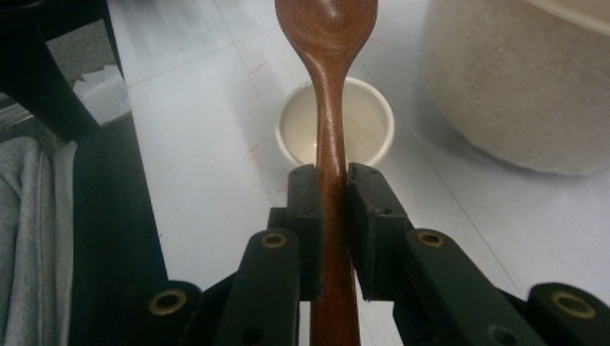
1. How far is the small white cup located at (366, 126) from the brown wooden spoon located at (330, 87) in inches? Leave out the unit.
3.3
2. What is the distance between the camera and the brown wooden spoon located at (330, 87) in inches? Leave out the unit.
4.5
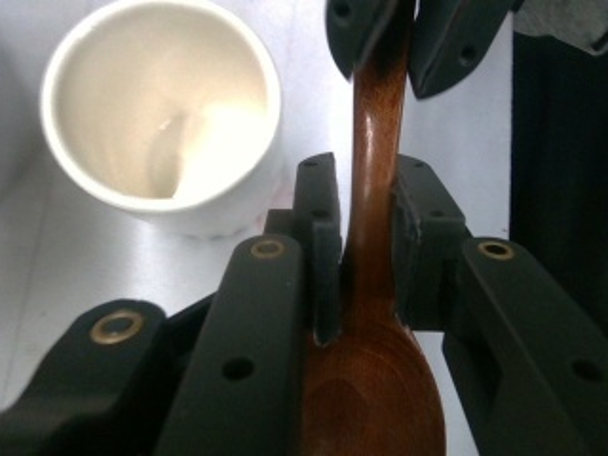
3. How far is the cream cup located at (162, 114) from the spot at pixel (464, 92) in inches? Leave out the unit.
5.4
4. What is the distance between the camera and the glossy reddish-brown wooden spoon located at (371, 190) in inches? Leave out the unit.
3.8
